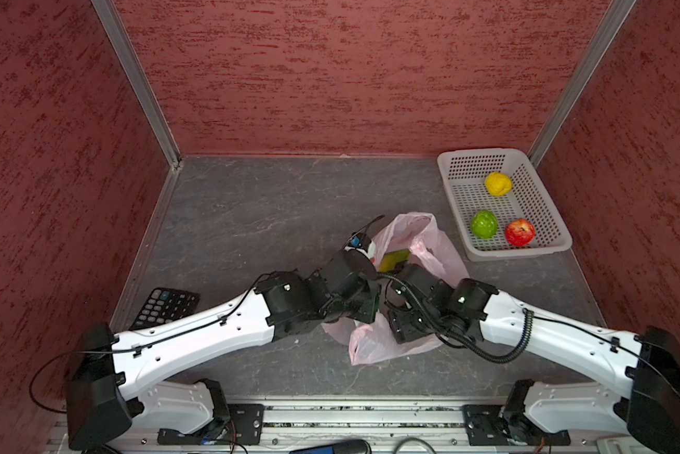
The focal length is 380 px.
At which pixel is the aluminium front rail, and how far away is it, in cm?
(416, 426), 76.5 cm
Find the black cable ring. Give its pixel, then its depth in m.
(412, 439), 0.736 m
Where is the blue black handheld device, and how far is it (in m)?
(355, 451), 0.676 m
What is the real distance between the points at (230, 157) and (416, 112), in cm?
61.2
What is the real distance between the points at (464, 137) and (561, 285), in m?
0.511
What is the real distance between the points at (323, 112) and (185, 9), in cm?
44.1
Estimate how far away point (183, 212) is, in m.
1.092
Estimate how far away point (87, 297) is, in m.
0.848
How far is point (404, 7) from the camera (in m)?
0.888
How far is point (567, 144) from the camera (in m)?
1.113
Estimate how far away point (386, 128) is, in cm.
117.9
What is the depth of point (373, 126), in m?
1.171
